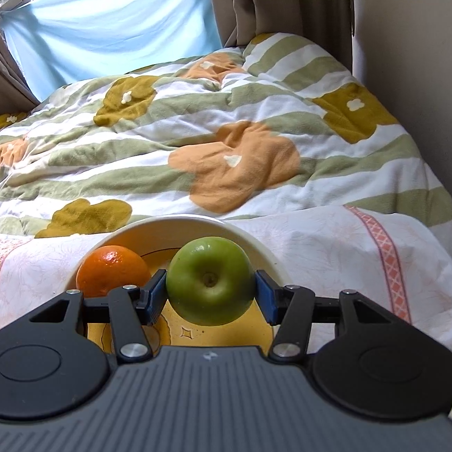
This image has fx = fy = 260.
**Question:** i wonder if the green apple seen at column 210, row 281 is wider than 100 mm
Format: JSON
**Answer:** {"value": false}

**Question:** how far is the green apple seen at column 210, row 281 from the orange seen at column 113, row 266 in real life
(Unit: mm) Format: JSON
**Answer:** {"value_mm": 89}

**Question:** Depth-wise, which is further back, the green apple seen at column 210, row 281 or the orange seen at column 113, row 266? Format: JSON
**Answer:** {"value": "orange"}

